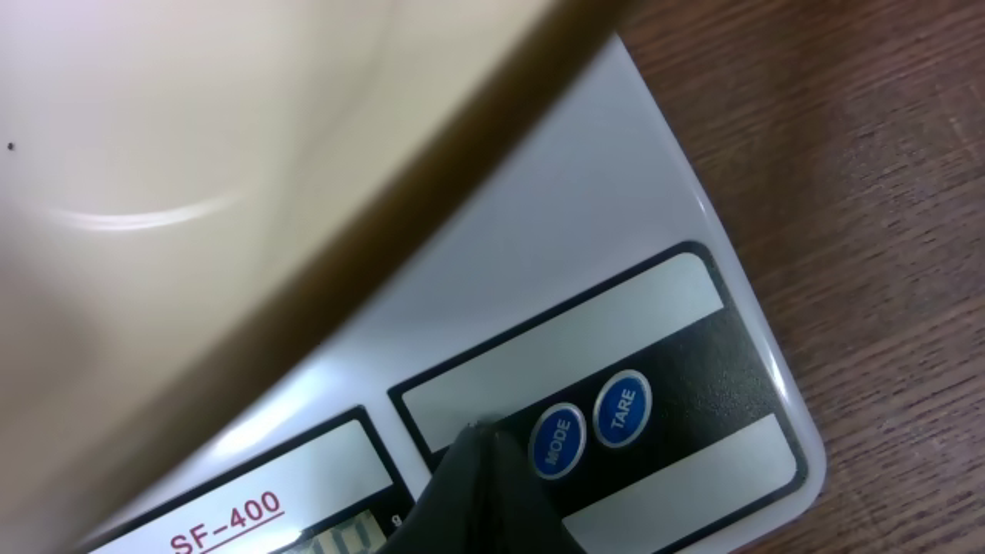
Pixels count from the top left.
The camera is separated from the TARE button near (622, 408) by 98 mm.
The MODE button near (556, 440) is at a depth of 98 mm.
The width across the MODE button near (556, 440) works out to 11 mm.
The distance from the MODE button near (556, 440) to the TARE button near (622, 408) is 14 mm.
